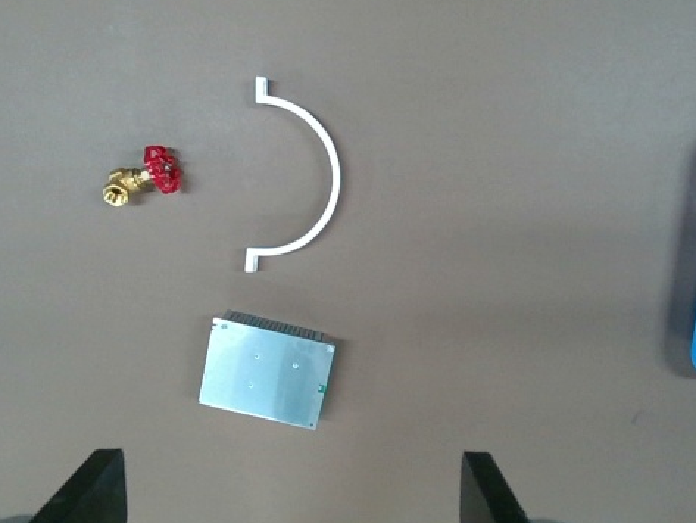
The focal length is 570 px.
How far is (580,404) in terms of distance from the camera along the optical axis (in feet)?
2.096

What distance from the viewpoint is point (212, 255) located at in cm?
61.5

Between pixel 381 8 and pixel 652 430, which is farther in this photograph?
pixel 652 430

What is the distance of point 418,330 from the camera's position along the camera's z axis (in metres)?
0.627

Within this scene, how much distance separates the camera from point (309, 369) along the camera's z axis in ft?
1.960

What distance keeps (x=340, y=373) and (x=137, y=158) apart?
0.320m

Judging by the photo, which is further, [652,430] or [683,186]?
[652,430]

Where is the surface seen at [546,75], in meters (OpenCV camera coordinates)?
(0.199, -0.186, 0.579)

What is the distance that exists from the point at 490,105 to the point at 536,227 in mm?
135

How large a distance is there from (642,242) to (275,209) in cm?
38.7

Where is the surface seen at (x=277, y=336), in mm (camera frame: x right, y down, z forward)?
(-74, 78, 593)

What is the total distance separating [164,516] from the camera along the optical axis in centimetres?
66.9

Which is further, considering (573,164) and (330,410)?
(330,410)

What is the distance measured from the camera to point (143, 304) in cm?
62.5

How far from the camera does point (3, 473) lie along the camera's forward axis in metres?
0.662

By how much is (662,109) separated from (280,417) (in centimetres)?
50.5

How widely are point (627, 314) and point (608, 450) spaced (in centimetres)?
15.8

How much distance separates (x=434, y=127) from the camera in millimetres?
589

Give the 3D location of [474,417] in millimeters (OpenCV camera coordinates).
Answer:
(141, 175, 643)

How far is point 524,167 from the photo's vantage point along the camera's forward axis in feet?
1.953

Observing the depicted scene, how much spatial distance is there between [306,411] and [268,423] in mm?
68
